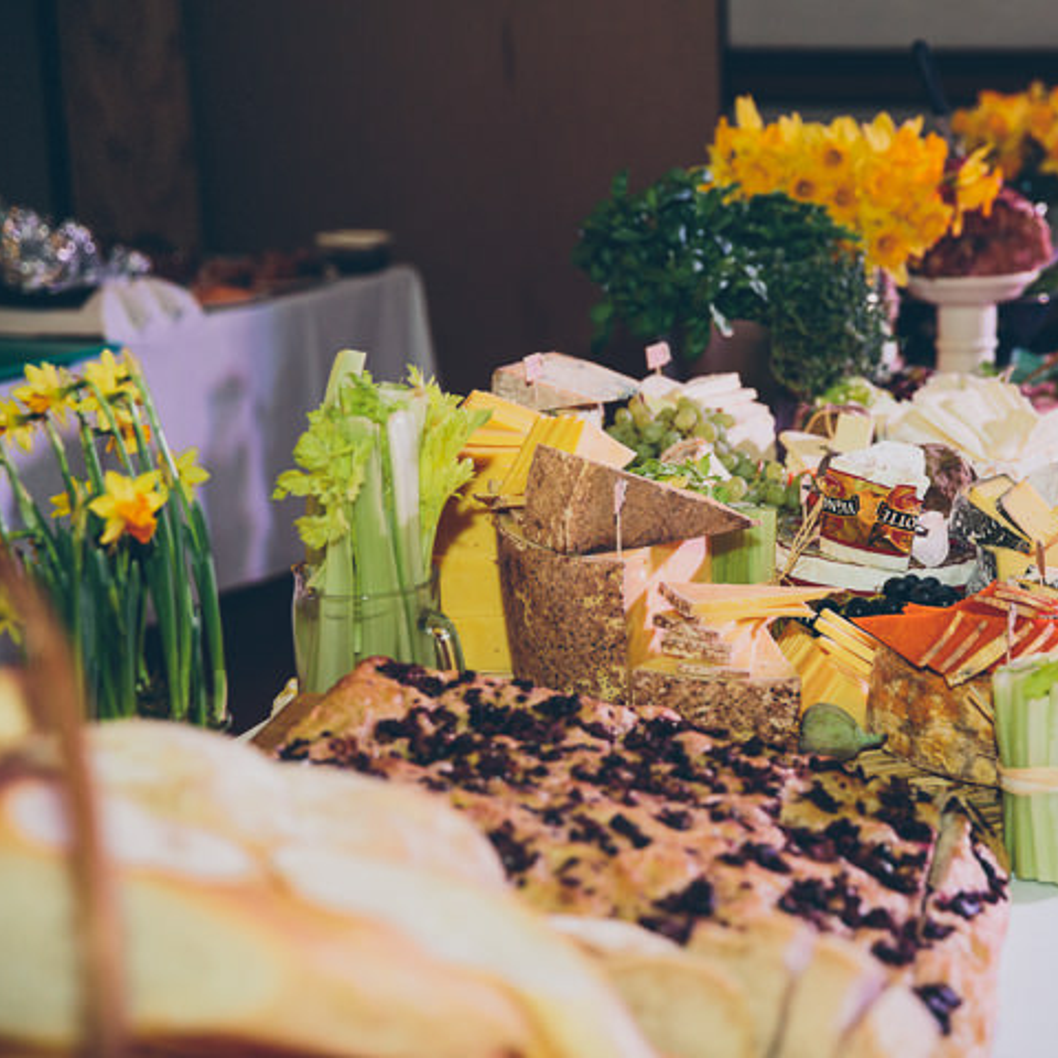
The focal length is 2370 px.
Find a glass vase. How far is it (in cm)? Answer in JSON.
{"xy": [369, 631], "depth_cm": 200.7}
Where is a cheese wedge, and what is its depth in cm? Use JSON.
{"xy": [611, 508], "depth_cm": 199.5}
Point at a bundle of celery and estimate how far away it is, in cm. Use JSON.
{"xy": [371, 516], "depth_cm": 199.1}
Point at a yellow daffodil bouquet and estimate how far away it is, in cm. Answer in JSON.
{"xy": [856, 177], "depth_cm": 282.7}
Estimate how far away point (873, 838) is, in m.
1.728
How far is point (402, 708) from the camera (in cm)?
179.2
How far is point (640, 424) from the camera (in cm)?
233.9
